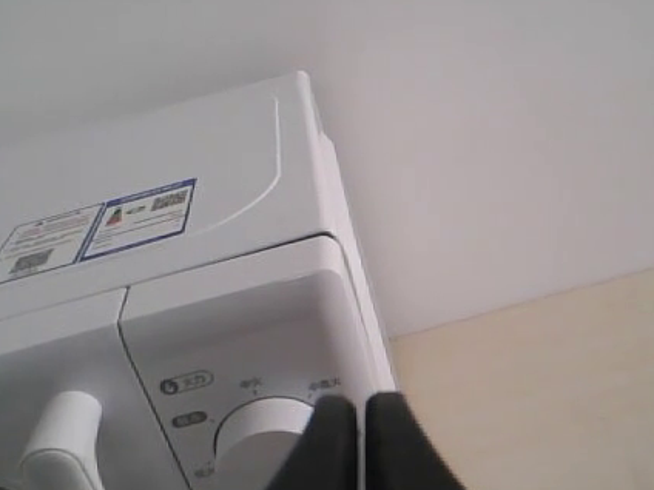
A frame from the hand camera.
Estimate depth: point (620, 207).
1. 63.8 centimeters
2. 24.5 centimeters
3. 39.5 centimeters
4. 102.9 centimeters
1
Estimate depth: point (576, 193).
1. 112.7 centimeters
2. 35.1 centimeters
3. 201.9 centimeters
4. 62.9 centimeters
4
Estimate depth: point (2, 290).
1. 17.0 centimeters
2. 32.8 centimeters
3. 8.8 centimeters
2
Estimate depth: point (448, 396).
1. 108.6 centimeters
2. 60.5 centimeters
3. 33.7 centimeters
2
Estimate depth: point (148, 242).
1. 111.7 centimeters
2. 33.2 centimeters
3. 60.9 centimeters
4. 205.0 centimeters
2
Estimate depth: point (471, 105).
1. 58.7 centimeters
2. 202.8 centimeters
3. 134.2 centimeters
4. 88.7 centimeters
1
